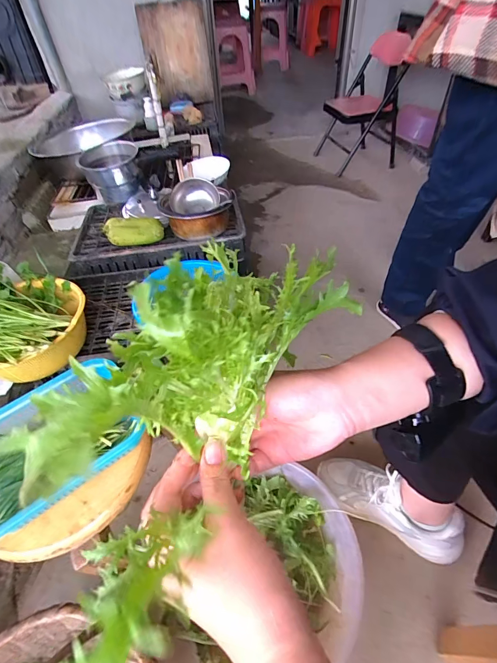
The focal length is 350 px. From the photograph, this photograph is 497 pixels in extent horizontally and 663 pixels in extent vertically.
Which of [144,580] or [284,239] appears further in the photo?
[284,239]

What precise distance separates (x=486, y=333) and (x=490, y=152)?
53.3cm

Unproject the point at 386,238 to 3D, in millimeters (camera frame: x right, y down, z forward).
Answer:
(533, -359, 1336)

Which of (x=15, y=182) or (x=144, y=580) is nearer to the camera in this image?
(x=144, y=580)

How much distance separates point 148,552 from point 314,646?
0.339ft

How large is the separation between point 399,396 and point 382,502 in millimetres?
431

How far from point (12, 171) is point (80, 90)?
0.828 m

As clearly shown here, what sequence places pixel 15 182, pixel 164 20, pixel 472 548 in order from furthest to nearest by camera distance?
1. pixel 164 20
2. pixel 15 182
3. pixel 472 548

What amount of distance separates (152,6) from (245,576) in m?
2.086

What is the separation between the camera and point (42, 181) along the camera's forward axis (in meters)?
1.295

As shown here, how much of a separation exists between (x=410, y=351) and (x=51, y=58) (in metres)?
2.048

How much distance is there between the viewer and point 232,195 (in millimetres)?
955

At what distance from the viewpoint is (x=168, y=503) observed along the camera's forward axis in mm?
228

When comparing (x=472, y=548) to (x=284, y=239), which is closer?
(x=472, y=548)

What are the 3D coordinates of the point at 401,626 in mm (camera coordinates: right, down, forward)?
(255, 492, 577)

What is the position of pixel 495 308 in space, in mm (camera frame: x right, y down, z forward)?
(190, -17, 266)

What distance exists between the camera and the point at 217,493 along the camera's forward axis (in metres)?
0.229

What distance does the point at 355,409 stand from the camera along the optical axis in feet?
0.902

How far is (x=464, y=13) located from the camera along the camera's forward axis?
478mm

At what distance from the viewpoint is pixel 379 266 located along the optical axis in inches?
49.76

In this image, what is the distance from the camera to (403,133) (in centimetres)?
208.6

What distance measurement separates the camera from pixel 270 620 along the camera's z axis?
7.34 inches

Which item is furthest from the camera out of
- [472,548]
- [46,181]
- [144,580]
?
[46,181]
